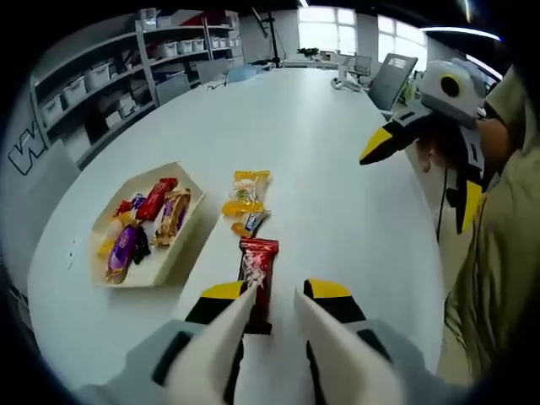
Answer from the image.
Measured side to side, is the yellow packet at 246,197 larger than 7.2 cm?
no
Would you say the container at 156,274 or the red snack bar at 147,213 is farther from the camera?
the red snack bar
